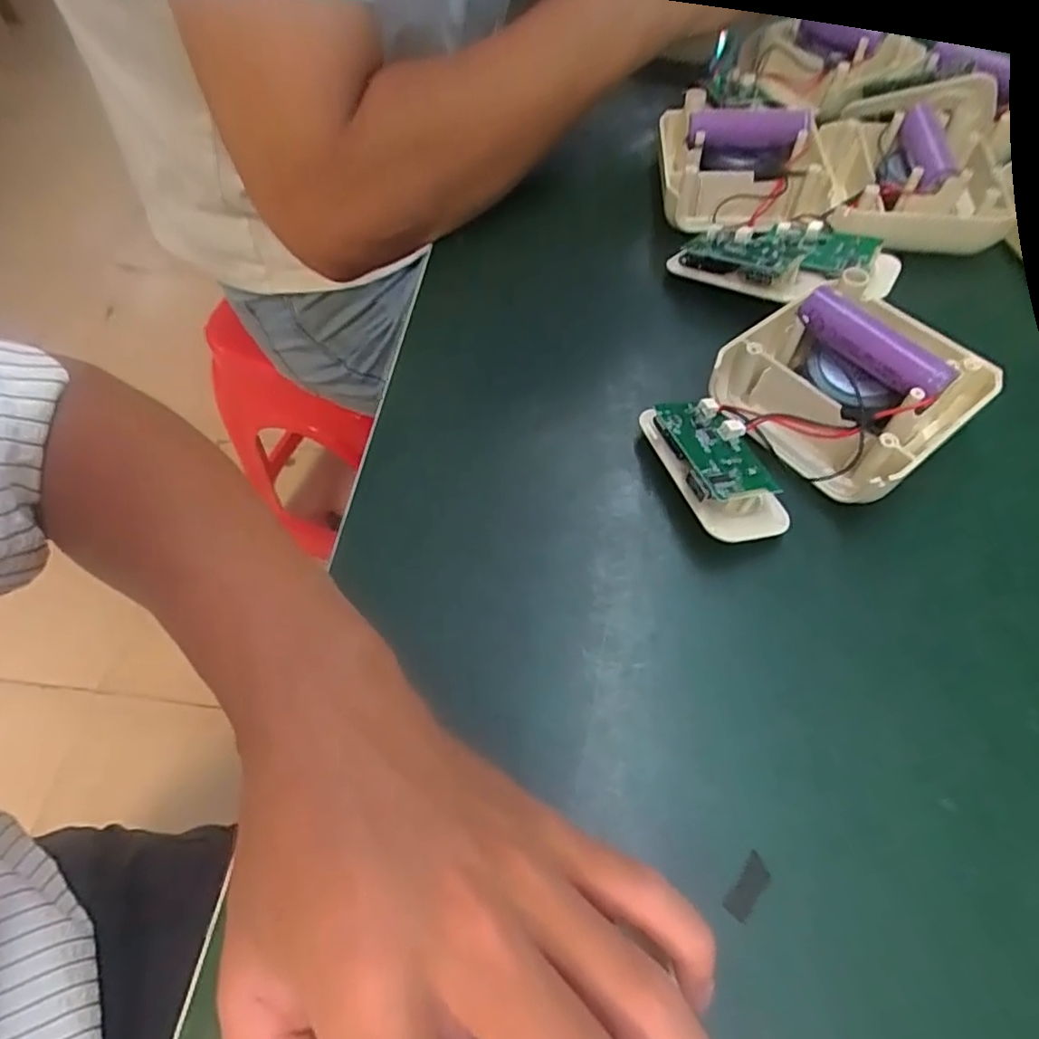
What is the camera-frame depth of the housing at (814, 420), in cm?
27.0
